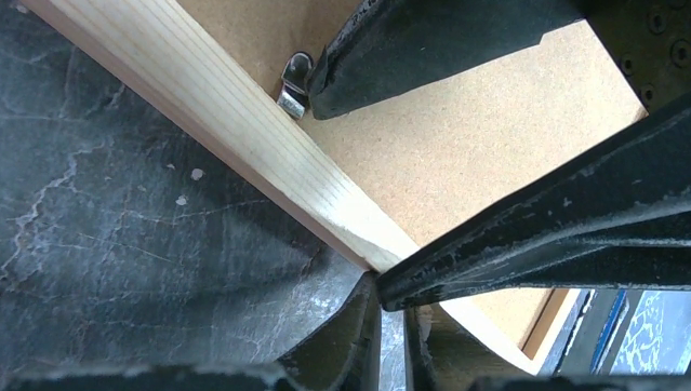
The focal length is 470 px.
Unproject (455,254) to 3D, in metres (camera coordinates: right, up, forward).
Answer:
(0.019, -0.010, 0.078)

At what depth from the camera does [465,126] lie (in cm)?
16.4

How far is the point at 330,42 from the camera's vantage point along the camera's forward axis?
0.116 metres

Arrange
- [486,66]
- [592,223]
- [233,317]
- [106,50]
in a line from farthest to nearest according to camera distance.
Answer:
[486,66] > [233,317] > [106,50] > [592,223]

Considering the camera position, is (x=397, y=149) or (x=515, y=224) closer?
(x=515, y=224)

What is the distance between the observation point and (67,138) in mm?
100

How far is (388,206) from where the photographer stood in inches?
5.92

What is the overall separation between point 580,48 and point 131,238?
0.631 feet

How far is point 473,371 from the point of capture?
0.070 meters

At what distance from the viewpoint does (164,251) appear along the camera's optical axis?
117 millimetres

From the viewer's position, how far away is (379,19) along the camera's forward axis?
0.101 meters

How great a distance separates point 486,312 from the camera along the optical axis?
205mm

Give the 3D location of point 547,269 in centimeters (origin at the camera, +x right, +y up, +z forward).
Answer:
(4.2, -1.5, 9.3)

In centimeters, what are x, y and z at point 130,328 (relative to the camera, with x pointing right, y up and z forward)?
(-5.1, -3.2, 11.6)

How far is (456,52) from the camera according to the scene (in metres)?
0.117

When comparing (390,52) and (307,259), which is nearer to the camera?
(390,52)

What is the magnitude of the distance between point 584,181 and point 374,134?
0.272 ft

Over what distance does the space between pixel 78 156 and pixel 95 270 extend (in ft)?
0.084

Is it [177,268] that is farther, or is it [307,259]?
[307,259]

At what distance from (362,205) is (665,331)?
21.23 inches

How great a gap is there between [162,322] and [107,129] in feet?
0.160

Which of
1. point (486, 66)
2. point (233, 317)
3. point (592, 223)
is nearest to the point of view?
point (592, 223)
